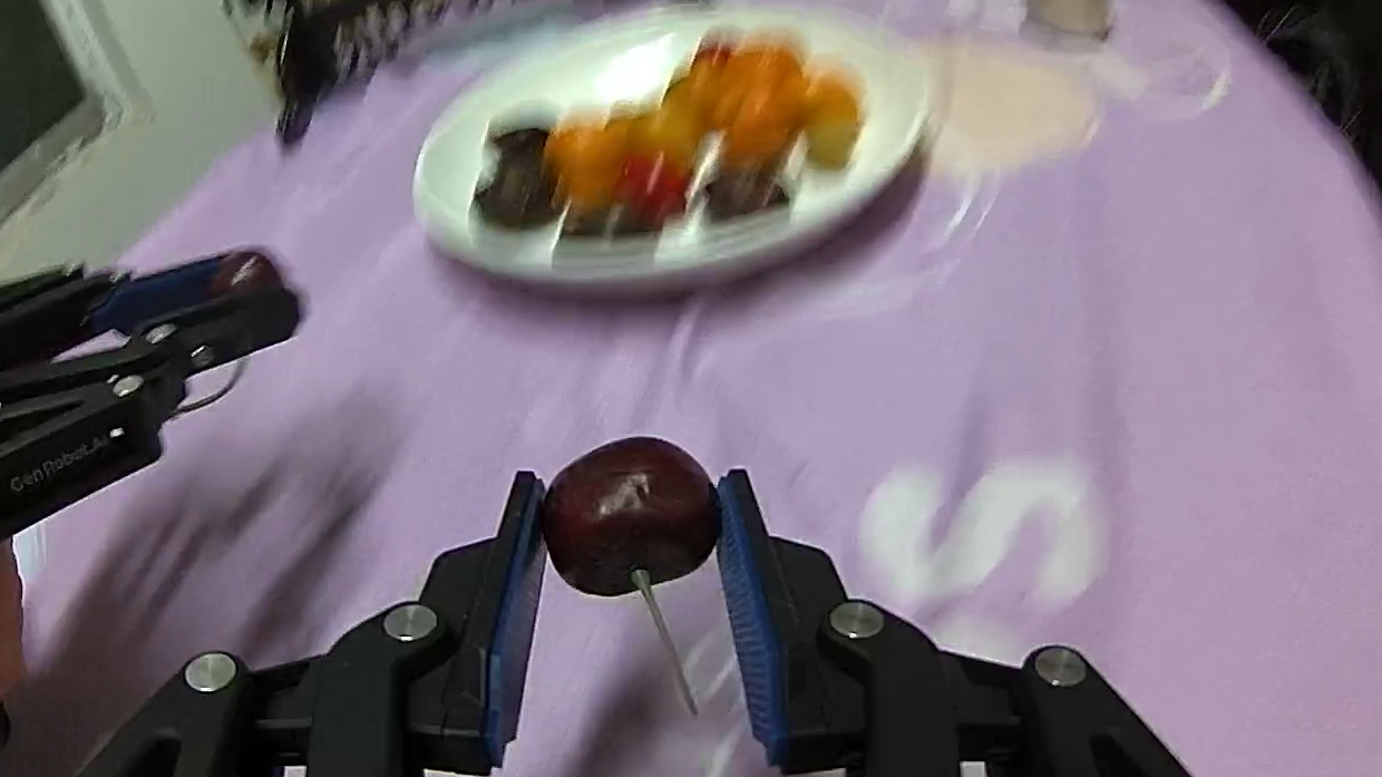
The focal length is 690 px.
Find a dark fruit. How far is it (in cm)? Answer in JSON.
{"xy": [635, 504], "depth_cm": 10.6}
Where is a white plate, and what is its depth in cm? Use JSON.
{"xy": [617, 61], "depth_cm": 41.4}
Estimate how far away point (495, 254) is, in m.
0.259
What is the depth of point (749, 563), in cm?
9.2
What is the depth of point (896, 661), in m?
0.067
